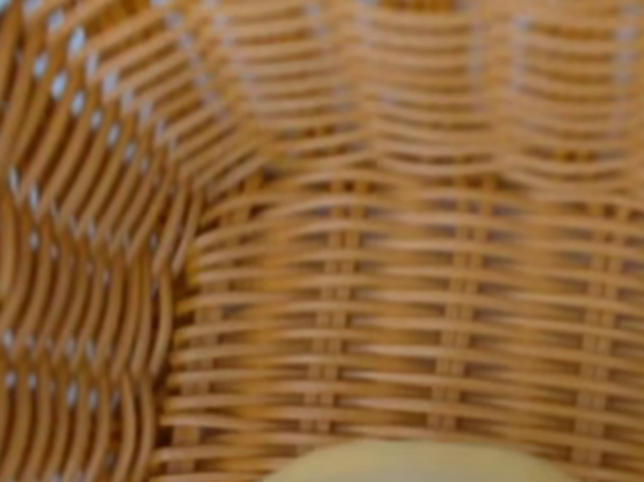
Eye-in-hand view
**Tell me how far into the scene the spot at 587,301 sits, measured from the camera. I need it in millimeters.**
198 millimeters

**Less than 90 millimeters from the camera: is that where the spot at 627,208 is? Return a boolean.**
False

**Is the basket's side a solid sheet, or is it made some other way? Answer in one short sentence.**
It is woven from many thin strands.

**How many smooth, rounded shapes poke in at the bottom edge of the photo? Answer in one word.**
One

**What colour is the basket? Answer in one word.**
Brown

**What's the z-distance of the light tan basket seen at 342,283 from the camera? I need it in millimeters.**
203 millimeters

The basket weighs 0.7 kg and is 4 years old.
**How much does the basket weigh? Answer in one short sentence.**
The basket weighs 0.7 kg.

